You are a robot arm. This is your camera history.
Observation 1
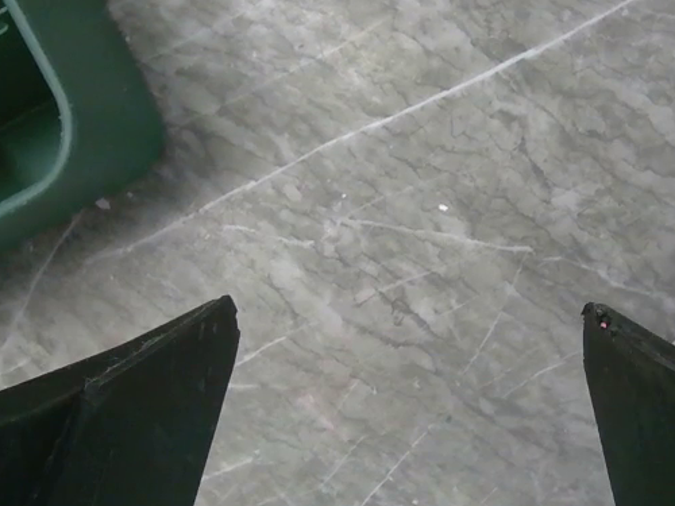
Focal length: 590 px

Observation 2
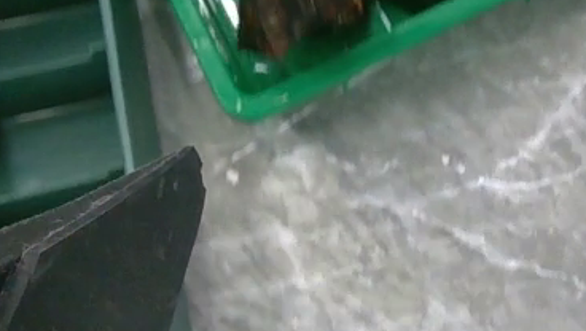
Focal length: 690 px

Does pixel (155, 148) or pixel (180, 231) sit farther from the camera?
Pixel (155, 148).
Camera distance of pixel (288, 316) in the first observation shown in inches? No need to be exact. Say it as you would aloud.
Twelve inches.
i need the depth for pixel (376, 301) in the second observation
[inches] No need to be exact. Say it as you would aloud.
Fifteen inches.
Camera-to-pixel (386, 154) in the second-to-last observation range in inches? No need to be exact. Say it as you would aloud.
Eleven inches.
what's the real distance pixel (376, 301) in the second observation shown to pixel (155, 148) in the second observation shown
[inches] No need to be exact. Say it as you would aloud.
Six inches.
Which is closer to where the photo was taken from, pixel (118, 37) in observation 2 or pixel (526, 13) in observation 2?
Pixel (118, 37) in observation 2.
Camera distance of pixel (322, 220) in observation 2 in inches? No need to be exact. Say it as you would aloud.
Sixteen inches.
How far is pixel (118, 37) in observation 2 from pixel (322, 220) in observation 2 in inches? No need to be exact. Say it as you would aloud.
Six inches.
